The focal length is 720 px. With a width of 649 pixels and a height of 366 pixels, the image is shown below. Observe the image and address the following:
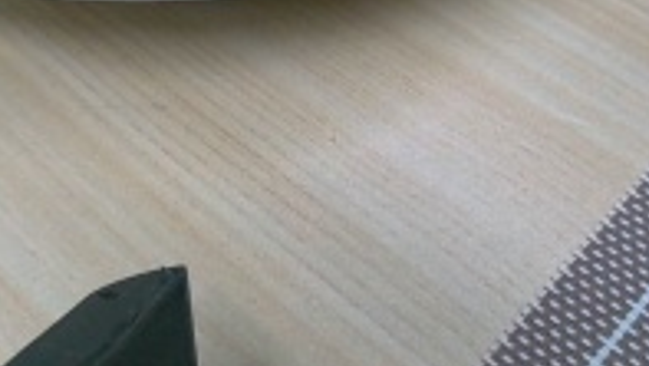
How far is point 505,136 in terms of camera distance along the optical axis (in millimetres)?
123

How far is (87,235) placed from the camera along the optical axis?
121mm

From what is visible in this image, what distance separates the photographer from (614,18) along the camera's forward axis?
0.445 feet

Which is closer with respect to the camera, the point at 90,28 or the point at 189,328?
the point at 189,328

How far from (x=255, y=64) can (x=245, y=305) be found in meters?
0.049

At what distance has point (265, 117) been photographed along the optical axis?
0.431ft

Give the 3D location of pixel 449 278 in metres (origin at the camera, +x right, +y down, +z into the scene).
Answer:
(0.019, 0.015, 0.109)

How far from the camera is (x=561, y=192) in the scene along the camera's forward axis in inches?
4.52

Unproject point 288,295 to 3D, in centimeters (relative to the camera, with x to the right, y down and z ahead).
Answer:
(-0.5, 1.7, 11.1)

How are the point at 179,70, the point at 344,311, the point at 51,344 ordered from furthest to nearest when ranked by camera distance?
the point at 179,70, the point at 344,311, the point at 51,344

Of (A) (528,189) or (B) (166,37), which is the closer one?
(A) (528,189)

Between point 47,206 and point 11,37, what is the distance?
42 millimetres

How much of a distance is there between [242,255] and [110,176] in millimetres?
29

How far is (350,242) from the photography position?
11.4 cm

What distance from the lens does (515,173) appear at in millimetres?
118

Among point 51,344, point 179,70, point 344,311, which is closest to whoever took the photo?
point 51,344

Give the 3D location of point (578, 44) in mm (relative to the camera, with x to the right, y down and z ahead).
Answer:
(48, -26, 133)

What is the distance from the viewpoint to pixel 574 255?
0.353ft

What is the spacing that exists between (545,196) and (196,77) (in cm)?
6.7

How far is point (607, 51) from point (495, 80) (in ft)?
0.074

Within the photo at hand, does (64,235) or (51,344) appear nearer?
(51,344)

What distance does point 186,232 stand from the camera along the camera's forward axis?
0.392ft

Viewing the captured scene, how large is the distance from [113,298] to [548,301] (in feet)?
0.200
